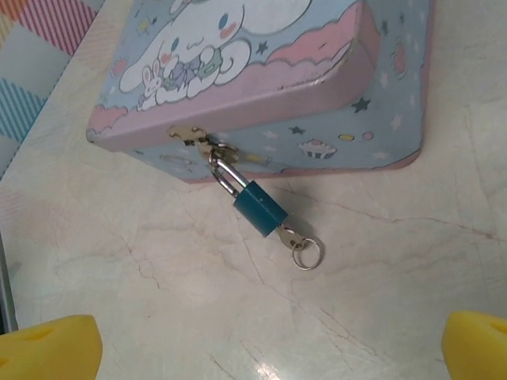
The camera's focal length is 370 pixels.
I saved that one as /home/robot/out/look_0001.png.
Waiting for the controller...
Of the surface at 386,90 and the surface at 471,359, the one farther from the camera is the surface at 386,90.
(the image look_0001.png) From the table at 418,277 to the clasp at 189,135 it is twelve centimetres.
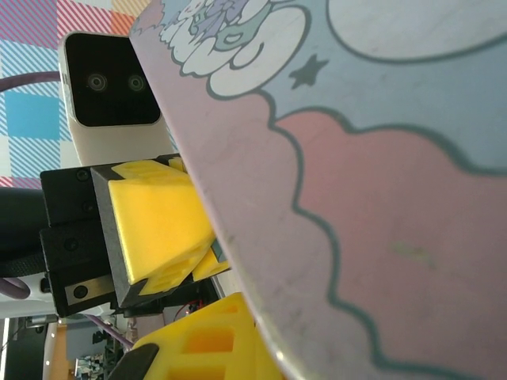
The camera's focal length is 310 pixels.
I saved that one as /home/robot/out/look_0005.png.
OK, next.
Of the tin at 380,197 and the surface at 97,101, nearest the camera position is the tin at 380,197.
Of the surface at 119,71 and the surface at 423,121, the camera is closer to the surface at 423,121.
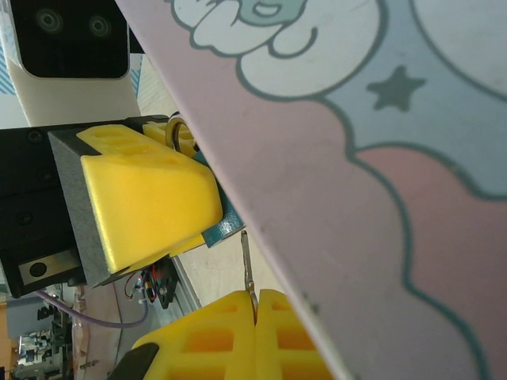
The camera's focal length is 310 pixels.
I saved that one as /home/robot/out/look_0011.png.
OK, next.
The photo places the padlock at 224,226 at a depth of nine centimetres.
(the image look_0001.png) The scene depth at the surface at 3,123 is sixty-three centimetres.
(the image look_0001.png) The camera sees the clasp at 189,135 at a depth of seventeen centimetres.
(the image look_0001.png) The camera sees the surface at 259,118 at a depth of fourteen centimetres.
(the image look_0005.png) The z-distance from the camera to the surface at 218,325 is seven centimetres.
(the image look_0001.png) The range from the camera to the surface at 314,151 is seventeen centimetres.
